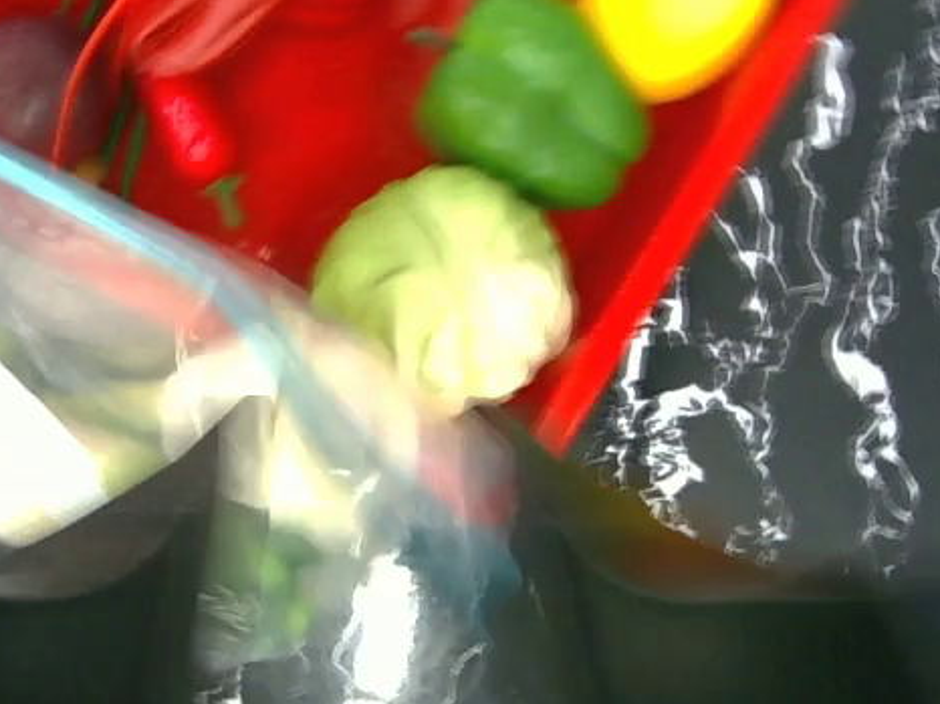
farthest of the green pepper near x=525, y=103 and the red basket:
The red basket
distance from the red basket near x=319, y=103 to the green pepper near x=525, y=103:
10.9cm
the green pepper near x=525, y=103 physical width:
8.5cm
